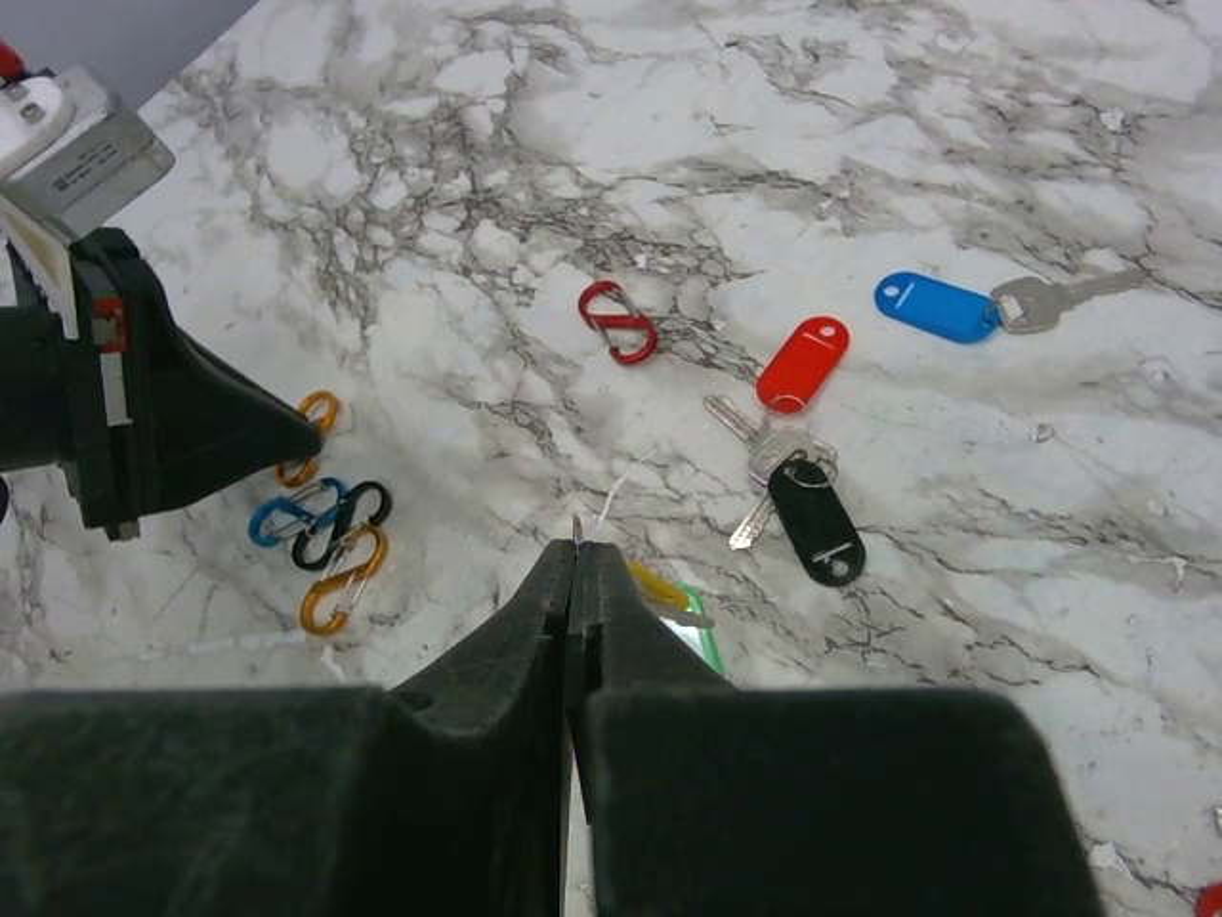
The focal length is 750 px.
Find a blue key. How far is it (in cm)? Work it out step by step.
Location: (927, 304)
Edges: (877, 288), (995, 327)
Size in pixels = √((995 − 877)² + (327 − 288)²) = 124 px
Real size ≈ 4.8 cm
Distance = focal length × real size / size in pixels = 750 × 4.8 / 124 = 29.0 cm
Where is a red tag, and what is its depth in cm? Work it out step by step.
Location: (812, 352)
Edges: (781, 348), (823, 378)
Size in pixels = √((823 − 781)² + (378 − 348)²) = 52 px
Real size ≈ 2.1 cm
Distance = focal length × real size / size in pixels = 750 × 2.1 / 52 = 30.3 cm
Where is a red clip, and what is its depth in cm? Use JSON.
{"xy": [604, 323], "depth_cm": 33.7}
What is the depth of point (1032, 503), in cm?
25.4
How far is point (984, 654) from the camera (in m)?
0.238
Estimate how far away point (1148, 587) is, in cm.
23.2
